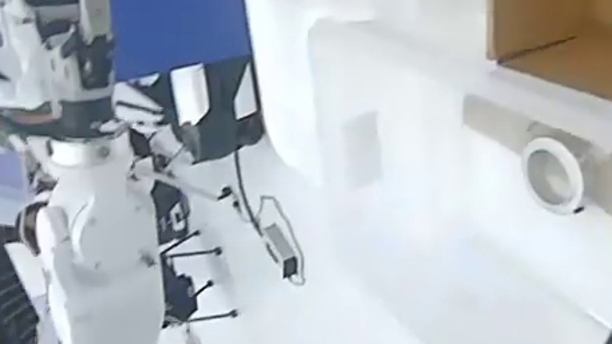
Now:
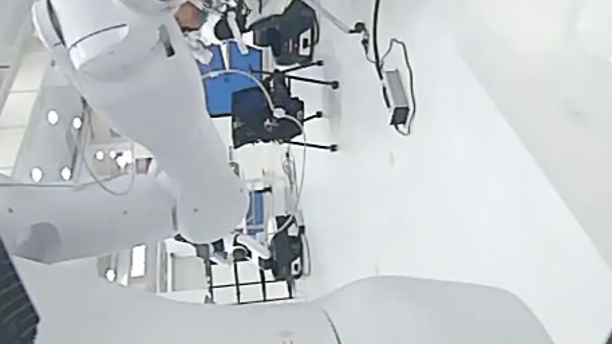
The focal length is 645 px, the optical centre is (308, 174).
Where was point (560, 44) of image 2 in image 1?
[426, 223]
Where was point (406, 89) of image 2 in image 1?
[289, 240]
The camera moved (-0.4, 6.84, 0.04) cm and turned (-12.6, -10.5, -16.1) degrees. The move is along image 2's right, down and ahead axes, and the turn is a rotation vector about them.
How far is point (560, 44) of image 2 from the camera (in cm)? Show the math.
In image 1: (426, 223)
Lens distortion: small
Corrected for the turn = (426, 223) rotated by (12.6, 10.5, 16.1) degrees = (554, 131)
Disparity in y = 131 - 44 = 87 px
Pixels from centre = 131 - 174 = -43 px
Depth = (focal length × move down - pixels from centre × move ahead) / disparity = (645 × 6.84 - (-43) × 0.04) / 87 = (4411.8 - (-1.72)) / 87 = 4413.52 / 87 = 50.7 cm
